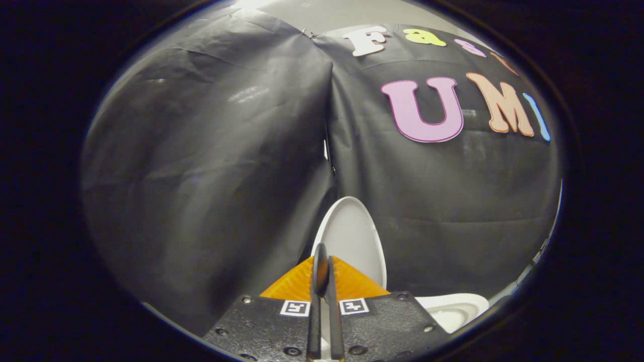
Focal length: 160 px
(1) Need depth of the black cloth wall at 201,175 from the camera. Answer in inches.
Solution: 8.8 in.
(2) Find the distance between the surface at 361,127 and the camera. Answer in inches.
Solution: 22.3 in.
(3) Please determine how far apart the black cloth wall at 201,175 and the surface at 414,80 are. Answer in inches.
Solution: 30.3 in.
(4) How far off is the surface at 235,263 from whoever took this picture in inches?
Solution: 9.1 in.
(5) What is the Euclidean distance between the surface at 361,127 and the surface at 235,263 in inches?
Solution: 24.2 in.
(6) Please tell me the depth of the surface at 414,80 as seen from the camera. Answer in inches.
Solution: 17.3 in.
